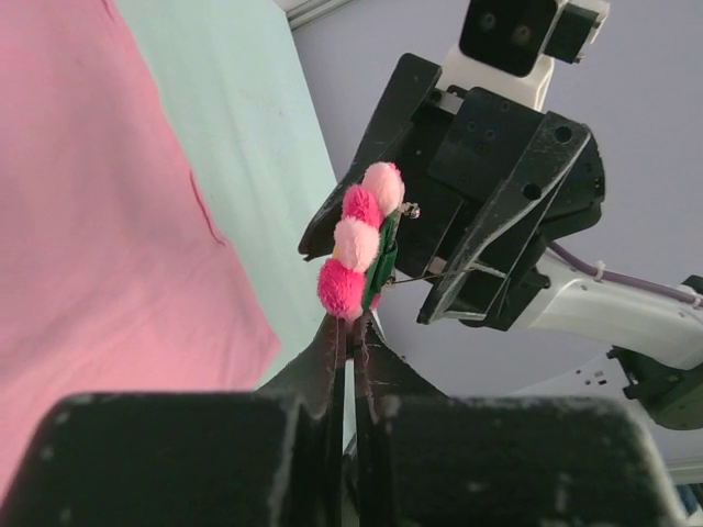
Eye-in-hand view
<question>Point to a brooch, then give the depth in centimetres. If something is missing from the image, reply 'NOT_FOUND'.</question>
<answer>(358, 246), 12.3cm</answer>
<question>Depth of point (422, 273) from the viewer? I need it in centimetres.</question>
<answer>23.1cm</answer>
